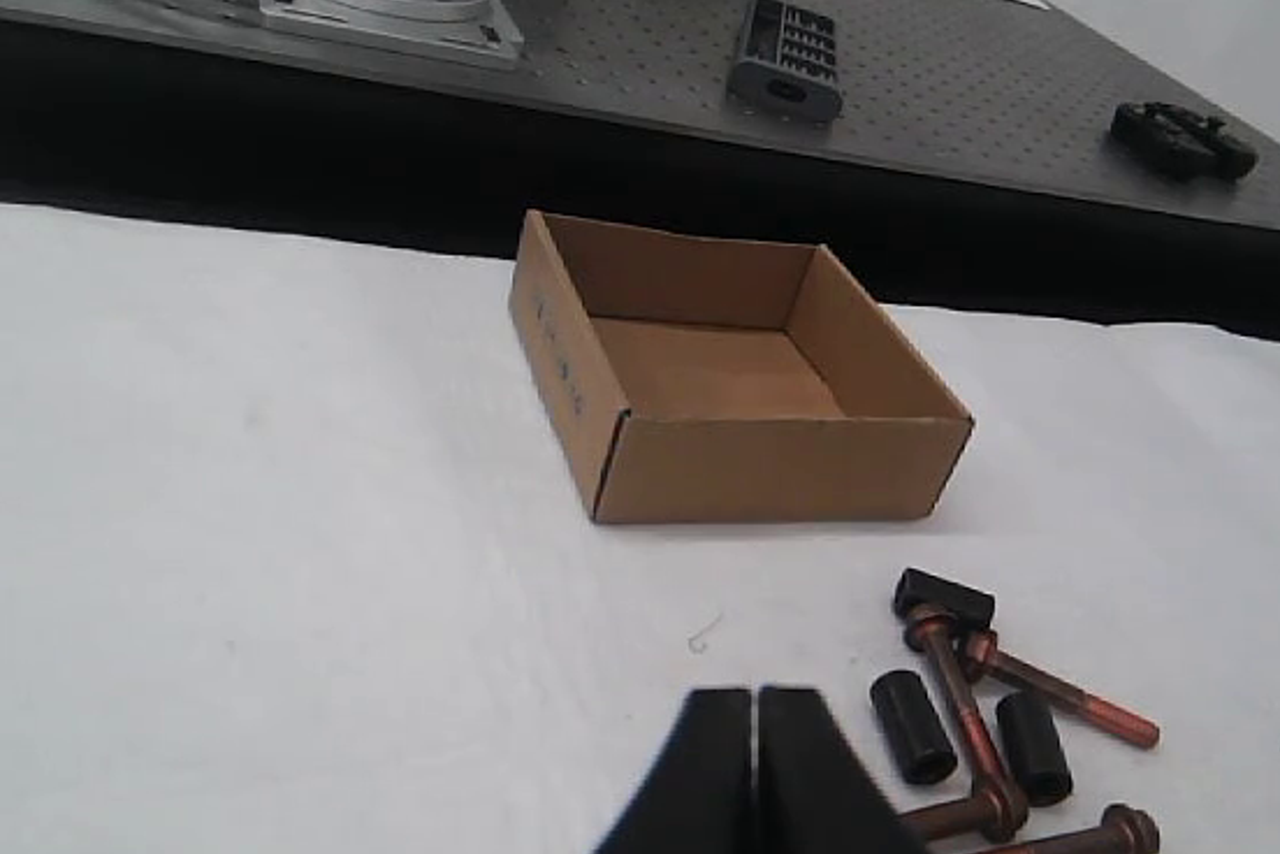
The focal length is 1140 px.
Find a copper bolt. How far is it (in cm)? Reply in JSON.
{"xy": [984, 660], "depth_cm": 39.0}
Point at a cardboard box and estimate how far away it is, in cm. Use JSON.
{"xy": [726, 381], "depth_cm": 50.6}
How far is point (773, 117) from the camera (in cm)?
65.6
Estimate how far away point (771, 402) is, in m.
0.502
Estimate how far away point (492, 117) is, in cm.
55.8
